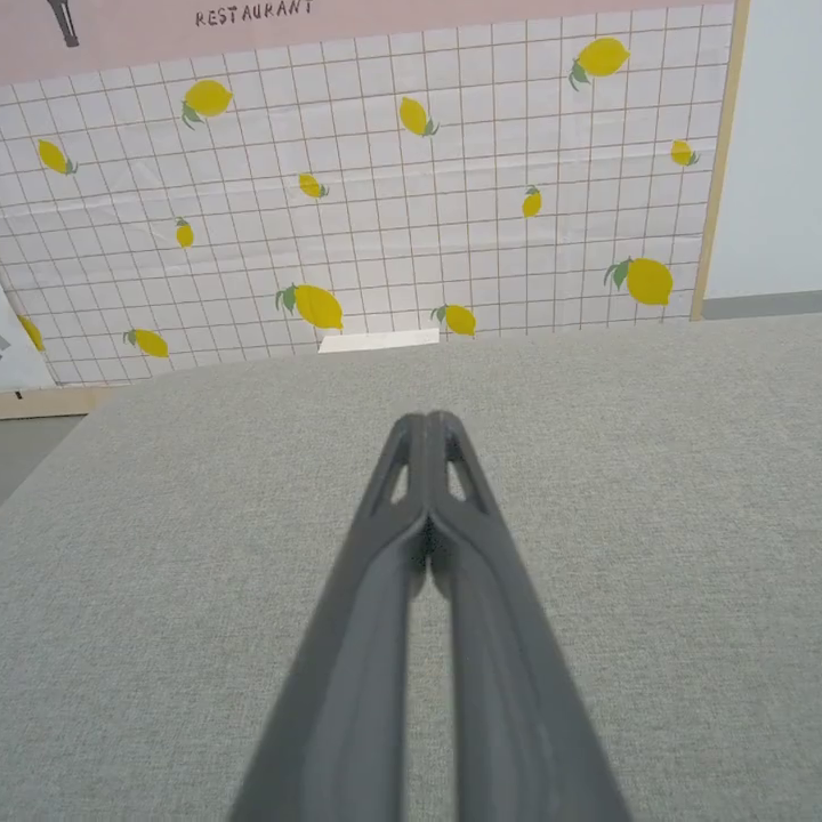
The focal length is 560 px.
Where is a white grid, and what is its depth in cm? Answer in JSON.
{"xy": [414, 241], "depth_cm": 95.6}
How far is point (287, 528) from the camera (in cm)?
32.1
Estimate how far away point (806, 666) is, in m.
0.222
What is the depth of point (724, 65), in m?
0.799
